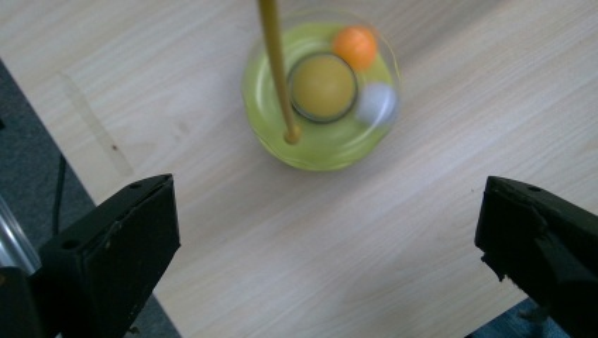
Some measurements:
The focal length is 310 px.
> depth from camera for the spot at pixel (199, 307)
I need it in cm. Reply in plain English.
About 22.0 centimeters from the camera.
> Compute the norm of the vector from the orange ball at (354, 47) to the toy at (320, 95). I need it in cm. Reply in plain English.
Approximately 2.9 centimeters.
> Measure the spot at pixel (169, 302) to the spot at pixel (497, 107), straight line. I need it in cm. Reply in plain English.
Estimated: 27.3 centimeters.
